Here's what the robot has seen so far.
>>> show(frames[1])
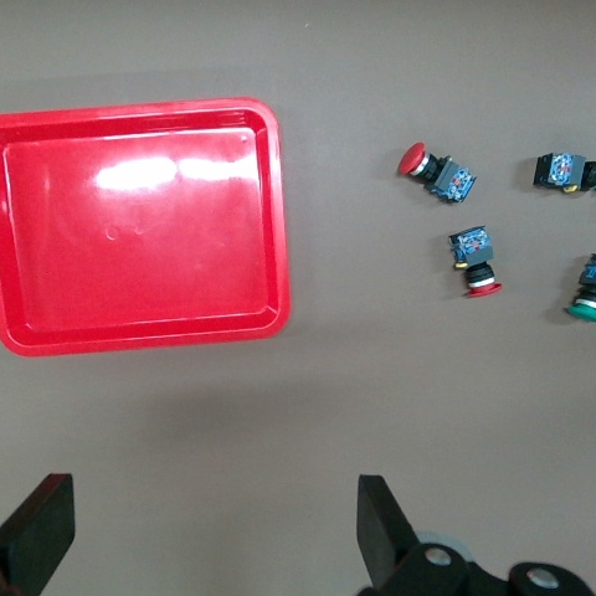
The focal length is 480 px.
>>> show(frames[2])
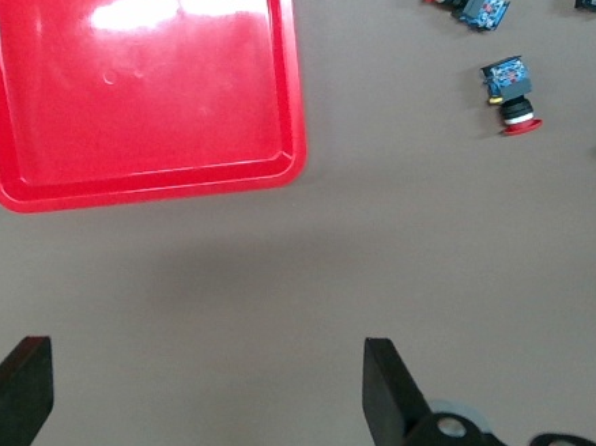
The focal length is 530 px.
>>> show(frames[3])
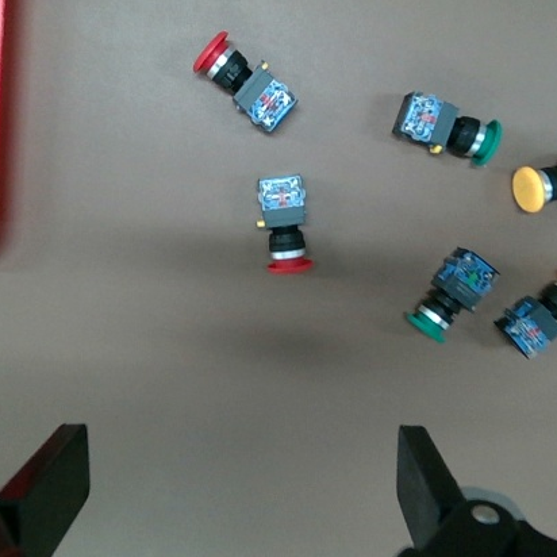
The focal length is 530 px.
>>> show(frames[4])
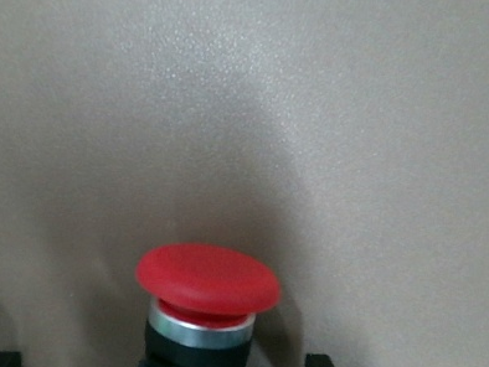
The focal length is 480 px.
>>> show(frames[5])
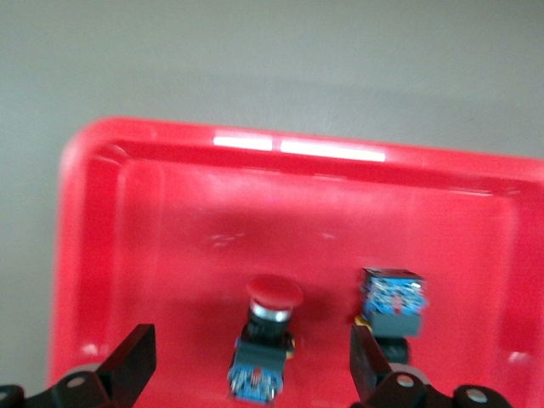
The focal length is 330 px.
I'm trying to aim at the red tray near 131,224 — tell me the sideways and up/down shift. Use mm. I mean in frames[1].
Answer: 122 millimetres to the left; 119 millimetres up
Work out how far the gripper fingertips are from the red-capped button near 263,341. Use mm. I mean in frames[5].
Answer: 55 millimetres
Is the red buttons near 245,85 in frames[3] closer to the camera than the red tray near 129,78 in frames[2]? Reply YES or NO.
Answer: YES
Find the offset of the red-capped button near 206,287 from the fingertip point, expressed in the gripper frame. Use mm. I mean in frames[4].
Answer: 13 millimetres to the right; 40 millimetres up; 41 millimetres back
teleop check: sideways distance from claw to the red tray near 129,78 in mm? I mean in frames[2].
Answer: 109 millimetres to the left
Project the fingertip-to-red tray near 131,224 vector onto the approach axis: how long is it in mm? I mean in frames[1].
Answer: 399 millimetres
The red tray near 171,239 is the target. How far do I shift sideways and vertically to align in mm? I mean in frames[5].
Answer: 64 millimetres to the left; 33 millimetres up
